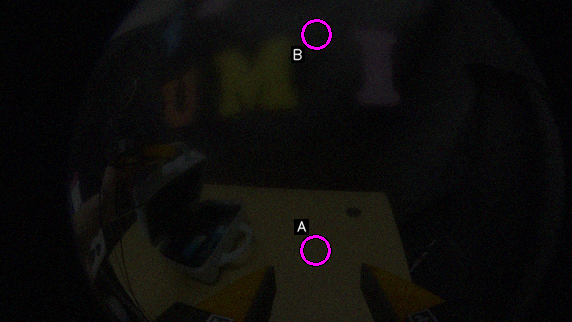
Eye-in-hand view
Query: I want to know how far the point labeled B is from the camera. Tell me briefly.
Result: Looks like 61.9 centimeters.
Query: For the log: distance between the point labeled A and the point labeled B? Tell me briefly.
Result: 80.6 centimeters or so.
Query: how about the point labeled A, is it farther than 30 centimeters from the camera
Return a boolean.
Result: True
